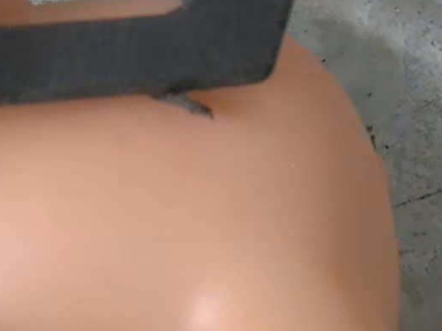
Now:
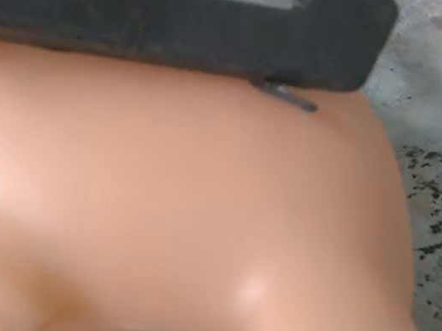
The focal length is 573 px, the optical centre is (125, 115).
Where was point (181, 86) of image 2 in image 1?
moved
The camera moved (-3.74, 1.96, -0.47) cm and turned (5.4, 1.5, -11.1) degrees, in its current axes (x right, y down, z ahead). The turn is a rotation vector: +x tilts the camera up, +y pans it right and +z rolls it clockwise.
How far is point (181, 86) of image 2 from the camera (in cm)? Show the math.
In image 1: it moved, so can't triangulate
Depth by eye ≈ 8.9 cm
